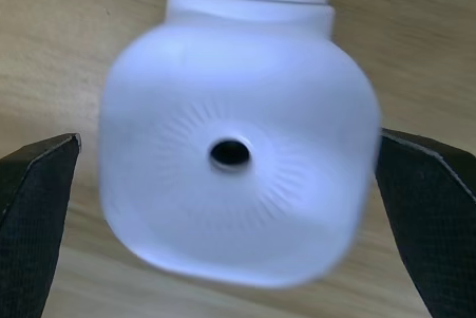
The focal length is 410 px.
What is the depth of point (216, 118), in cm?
7.7
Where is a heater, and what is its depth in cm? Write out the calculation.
Pixel: (241, 198)
Endpoints: (132, 43), (374, 93)
Size in pixels = sqrt((374 - 132)^2 + (93 - 43)^2) = 247 px
Real size: about 4.8 cm
Depth = focal length * real size / size in pixels = 410 * 4.8 / 247 = 8.0 cm
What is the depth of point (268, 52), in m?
0.08
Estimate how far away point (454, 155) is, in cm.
7.5
